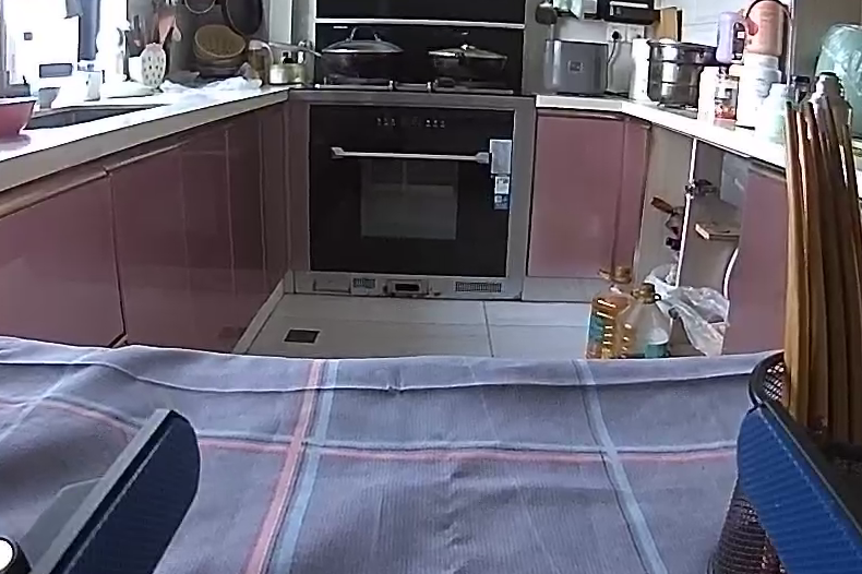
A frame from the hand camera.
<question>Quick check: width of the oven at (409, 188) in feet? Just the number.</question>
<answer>2.9</answer>
